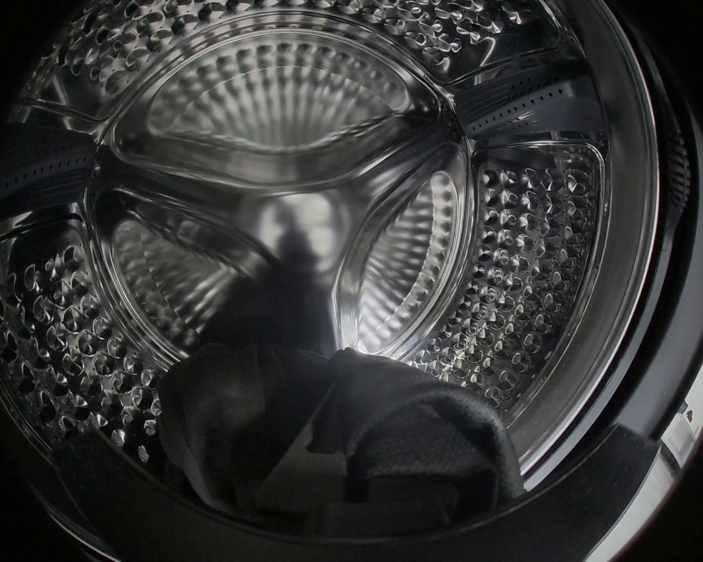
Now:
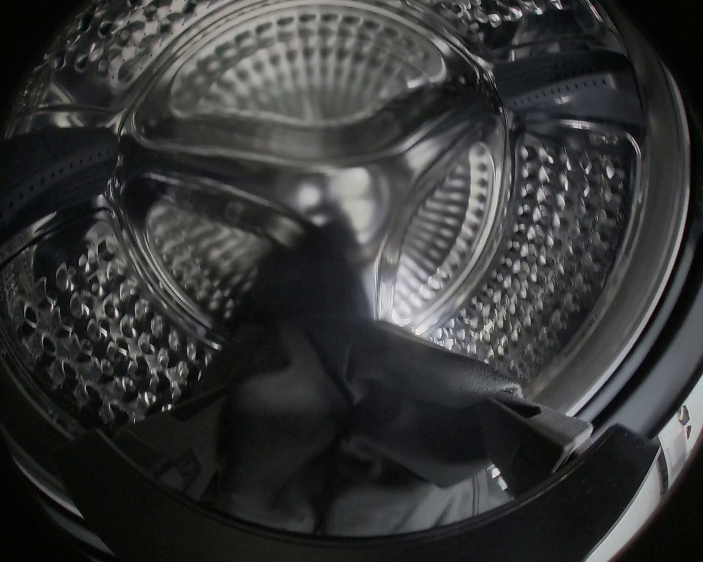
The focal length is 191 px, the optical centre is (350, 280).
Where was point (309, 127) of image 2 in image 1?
[276, 152]
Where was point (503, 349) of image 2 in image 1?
[476, 377]
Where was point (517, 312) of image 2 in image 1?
[487, 337]
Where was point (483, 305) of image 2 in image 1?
[452, 334]
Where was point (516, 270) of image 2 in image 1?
[484, 295]
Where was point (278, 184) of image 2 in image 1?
[241, 208]
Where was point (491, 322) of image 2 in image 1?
[461, 350]
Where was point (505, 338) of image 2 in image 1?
[477, 366]
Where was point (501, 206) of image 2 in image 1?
[466, 233]
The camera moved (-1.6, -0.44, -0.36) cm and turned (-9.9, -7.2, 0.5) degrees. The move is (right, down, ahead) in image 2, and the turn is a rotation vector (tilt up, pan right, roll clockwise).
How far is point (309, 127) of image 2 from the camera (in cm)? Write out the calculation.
Match in image 1: (276, 152)
Lens distortion: too large to triangulate
Estimated depth: about 12.9 cm
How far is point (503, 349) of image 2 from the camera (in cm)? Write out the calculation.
Match in image 1: (476, 377)
Lens distortion: too large to triangulate
Estimated depth: about 21.1 cm
